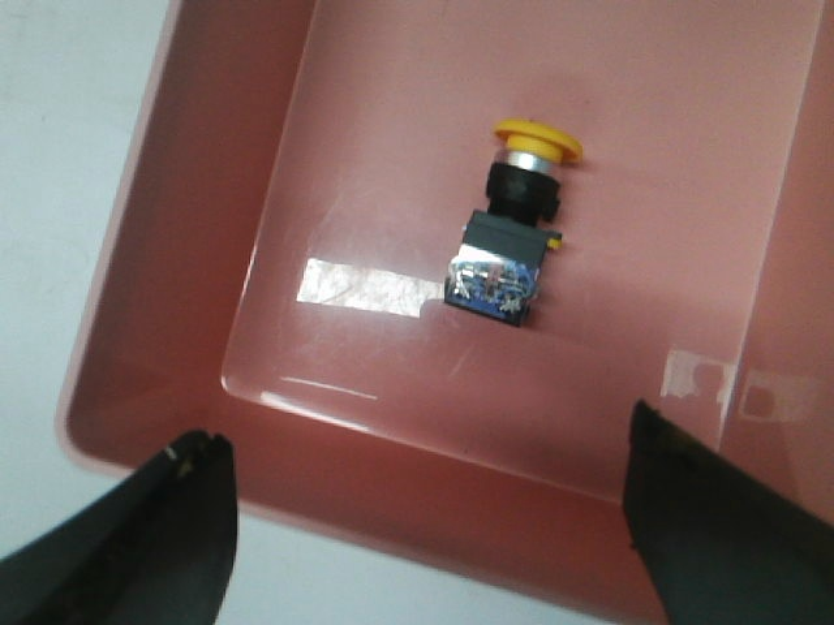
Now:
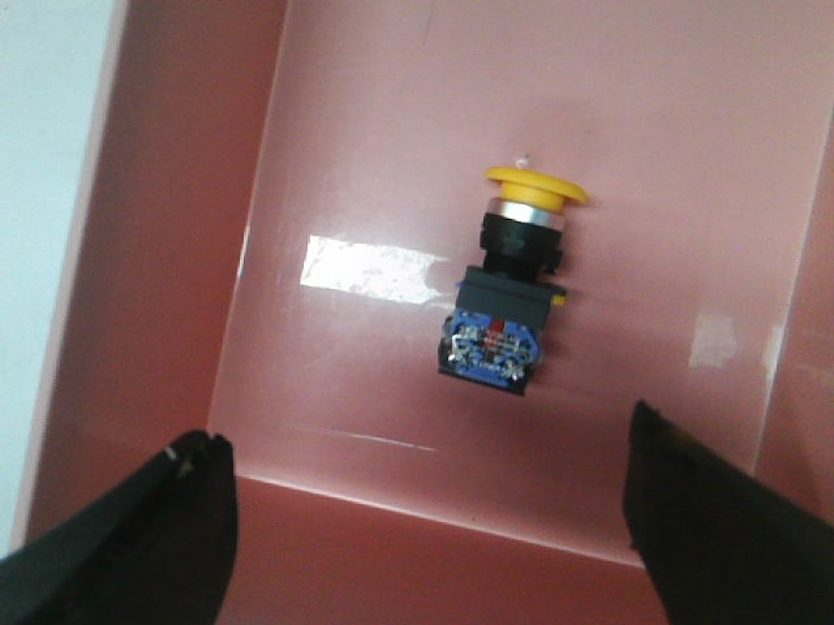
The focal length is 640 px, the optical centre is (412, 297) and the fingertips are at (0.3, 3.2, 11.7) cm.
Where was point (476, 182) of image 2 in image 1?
[485, 141]
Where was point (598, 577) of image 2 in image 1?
[586, 510]
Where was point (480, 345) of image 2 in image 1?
[482, 280]
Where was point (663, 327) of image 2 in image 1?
[646, 280]
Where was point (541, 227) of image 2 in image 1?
[542, 176]
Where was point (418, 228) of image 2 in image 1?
[430, 179]
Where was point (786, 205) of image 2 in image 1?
[760, 177]
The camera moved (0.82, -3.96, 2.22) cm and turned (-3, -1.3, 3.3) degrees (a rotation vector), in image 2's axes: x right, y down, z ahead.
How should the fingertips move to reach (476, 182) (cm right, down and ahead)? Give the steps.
Same point in image 1: (485, 141)
Lens distortion: small
Without the rotation = (485, 141) rotated by (3, 1.3, -3.3) degrees = (491, 100)
Parallax in y = 100 - 182 = -82 px
Pixels from centre = 100 - 297 = -197 px
Depth = (focal length × move down - pixels from centre × move ahead) / parallax = (640 × (-3.96) - (-197) × 2.22) / (-82) = (-2534.4 - (-437.34)) / (-82) = -2097.06 / (-82) = 25.6 cm
Right of the camera = (x - centre x) × depth / focal length = (476 - 412) × 25.6 / 640 = 2.6 cm
Down from the camera = (y - centre y) × depth / focal length = (182 - 297) × 25.6 / 640 = -4.6 cm
Offset = (right, down, depth) - fingertips = (2.6, -4.6, 25.6) - (0.3, 3.2, 11.7) = (2.3, -7.8, 13.9) cm
Between the fingers? no
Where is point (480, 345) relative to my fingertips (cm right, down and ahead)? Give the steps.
Same point in image 1: (482, 280)
Lens distortion: small
Without the rotation = (482, 280) rotated by (3, 1.3, -3.3) degrees = (495, 242)
Parallax in y = 242 - 345 = -103 px
Pixels from centre = 242 - 297 = -55 px
Depth = (focal length × move down - pixels from centre × move ahead) / parallax = (640 × (-3.96) - (-55) × 2.22) / (-103) = (-2534.4 - (-122.1)) / (-103) = -2412.3 / (-103) = 23.4 cm
Right of the camera = (x - centre x) × depth / focal length = (480 - 412) × 23.4 / 640 = 2.5 cm
Down from the camera = (y - centre y) × depth / focal length = (345 - 297) × 23.4 / 640 = 1.8 cm
Offset = (right, down, depth) - fingertips = (2.5, 1.8, 23.4) - (0.3, 3.2, 11.7) = (2.2, -1.4, 11.7) cm
Between the fingers? no
